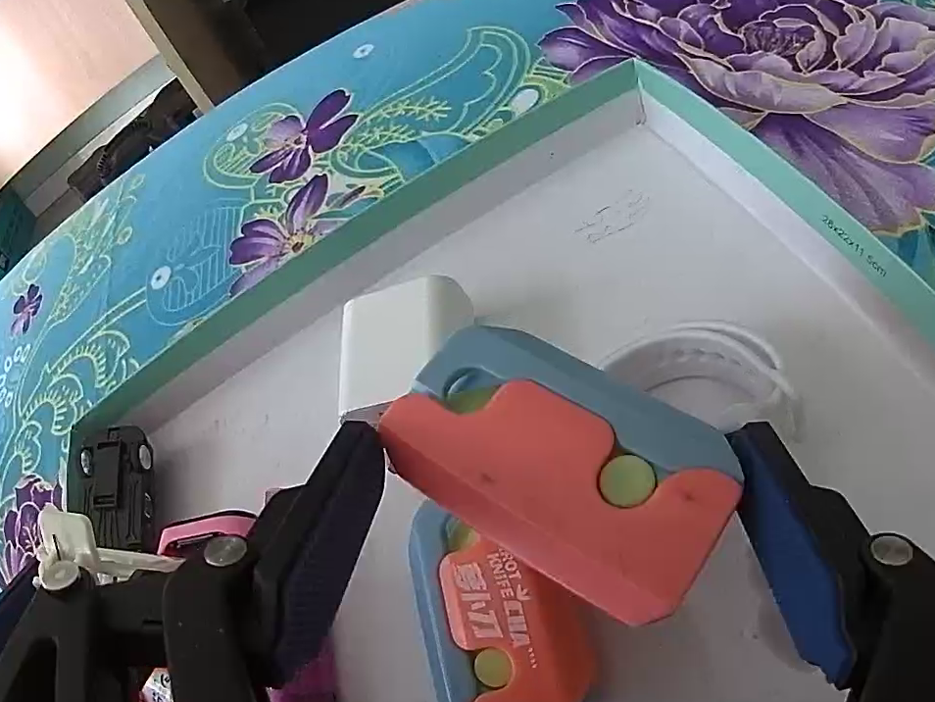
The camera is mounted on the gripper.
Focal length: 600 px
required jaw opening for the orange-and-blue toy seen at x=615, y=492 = 39 mm.
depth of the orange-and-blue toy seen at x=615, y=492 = 102 mm.
